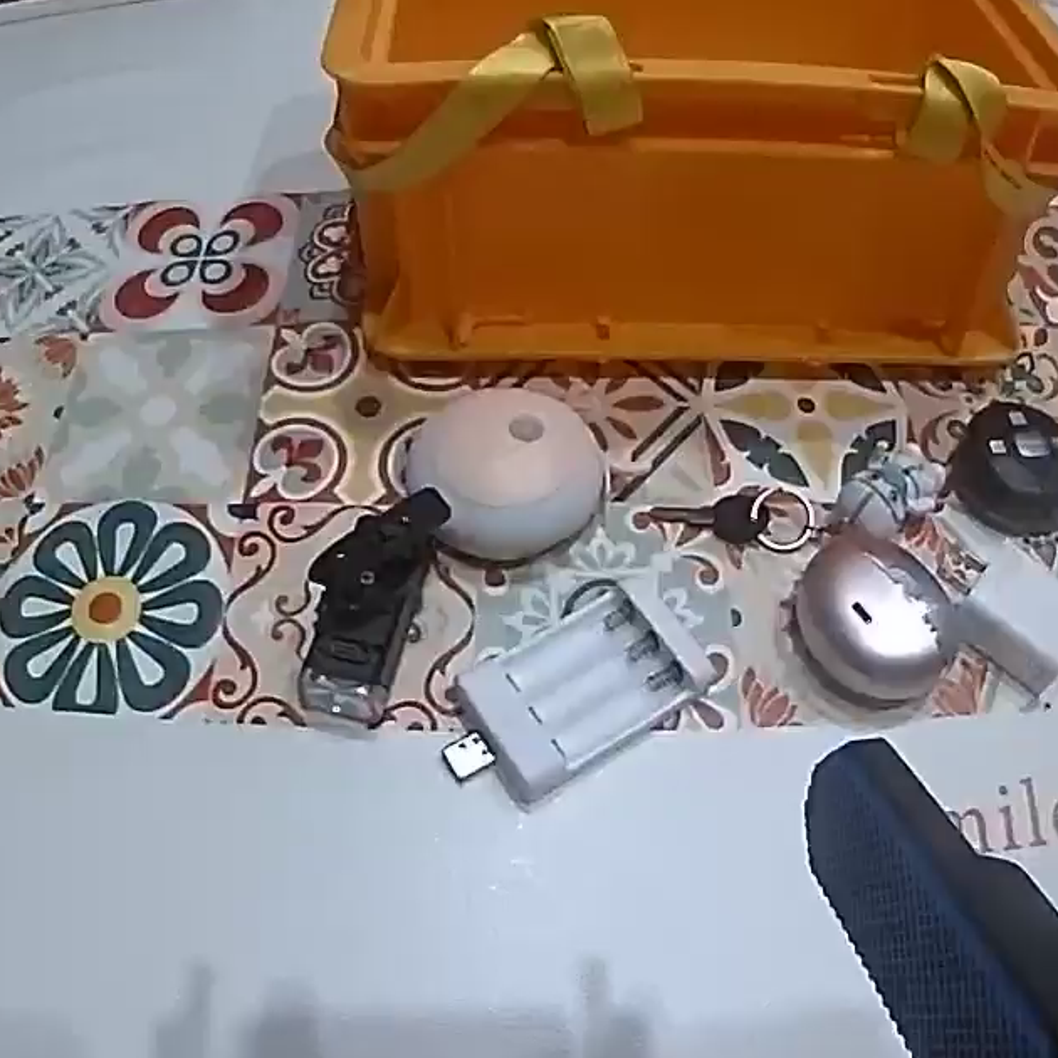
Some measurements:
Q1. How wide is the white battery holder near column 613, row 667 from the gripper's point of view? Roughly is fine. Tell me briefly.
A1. Approximately 5 cm.

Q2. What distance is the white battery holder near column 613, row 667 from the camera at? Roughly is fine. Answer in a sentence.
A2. It's roughly 33 cm from the lens.

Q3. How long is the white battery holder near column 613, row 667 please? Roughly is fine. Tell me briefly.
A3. Best guess, 9 cm.

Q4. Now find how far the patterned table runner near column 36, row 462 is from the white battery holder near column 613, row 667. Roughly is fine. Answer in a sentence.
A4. They're about 25 cm apart.

